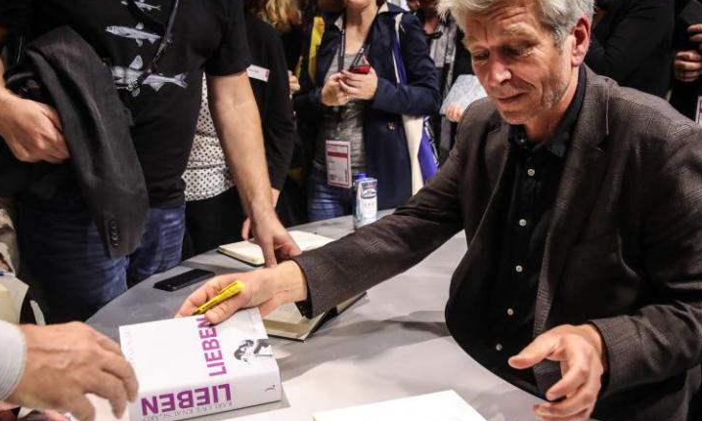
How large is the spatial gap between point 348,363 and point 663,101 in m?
0.79

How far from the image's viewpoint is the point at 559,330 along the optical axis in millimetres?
1039

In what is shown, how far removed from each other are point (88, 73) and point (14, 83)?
14cm

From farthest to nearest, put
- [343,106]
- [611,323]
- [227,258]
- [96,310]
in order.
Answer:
[343,106] > [227,258] > [96,310] > [611,323]

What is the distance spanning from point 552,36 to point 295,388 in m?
0.80

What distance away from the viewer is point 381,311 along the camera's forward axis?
153 cm

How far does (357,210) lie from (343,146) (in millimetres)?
494

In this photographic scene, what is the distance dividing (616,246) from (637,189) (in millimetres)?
113

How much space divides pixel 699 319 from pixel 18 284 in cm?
184

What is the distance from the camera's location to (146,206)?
4.80 feet

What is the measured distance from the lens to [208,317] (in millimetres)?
1160

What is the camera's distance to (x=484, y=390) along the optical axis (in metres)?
1.15

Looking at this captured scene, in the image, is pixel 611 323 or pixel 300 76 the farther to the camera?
pixel 300 76

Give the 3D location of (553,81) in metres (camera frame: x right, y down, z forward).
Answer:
(0.39, -0.25, 1.28)

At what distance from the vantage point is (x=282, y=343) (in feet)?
4.47

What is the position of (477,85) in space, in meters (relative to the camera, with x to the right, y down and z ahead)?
(0.53, -0.52, 2.75)

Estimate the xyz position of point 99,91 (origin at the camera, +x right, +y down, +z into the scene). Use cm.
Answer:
(-53, -25, 139)

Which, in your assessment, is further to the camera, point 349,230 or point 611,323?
point 349,230

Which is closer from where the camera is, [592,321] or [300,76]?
[592,321]

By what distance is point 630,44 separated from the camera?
2.47 metres

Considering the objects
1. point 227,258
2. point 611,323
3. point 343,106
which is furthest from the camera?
point 343,106

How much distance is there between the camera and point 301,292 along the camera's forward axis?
1.37 meters

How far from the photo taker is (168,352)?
1.08m
